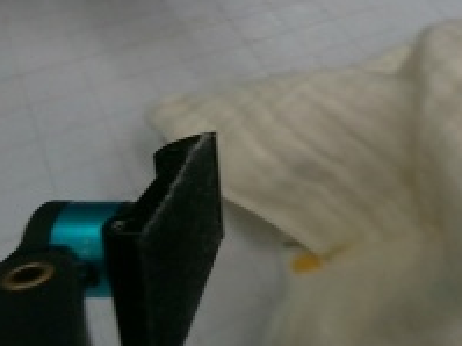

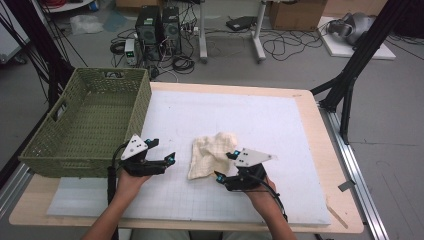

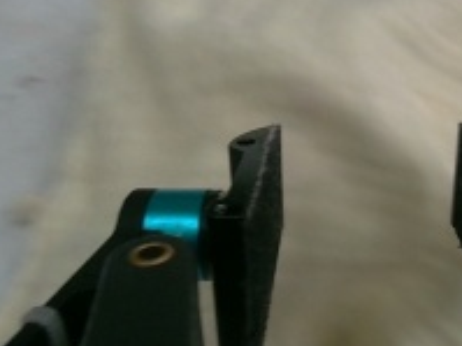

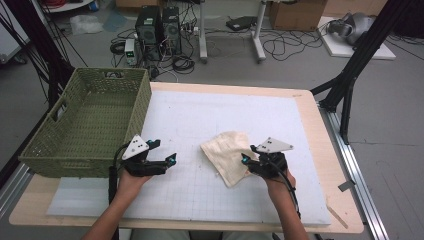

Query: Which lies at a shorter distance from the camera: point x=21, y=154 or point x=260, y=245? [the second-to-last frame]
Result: point x=260, y=245
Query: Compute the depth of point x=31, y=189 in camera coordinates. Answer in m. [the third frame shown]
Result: 0.176
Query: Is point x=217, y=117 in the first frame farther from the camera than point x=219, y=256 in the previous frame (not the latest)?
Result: Yes.
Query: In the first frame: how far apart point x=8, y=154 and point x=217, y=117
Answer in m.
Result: 0.077
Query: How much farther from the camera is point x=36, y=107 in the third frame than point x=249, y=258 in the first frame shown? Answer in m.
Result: 0.026
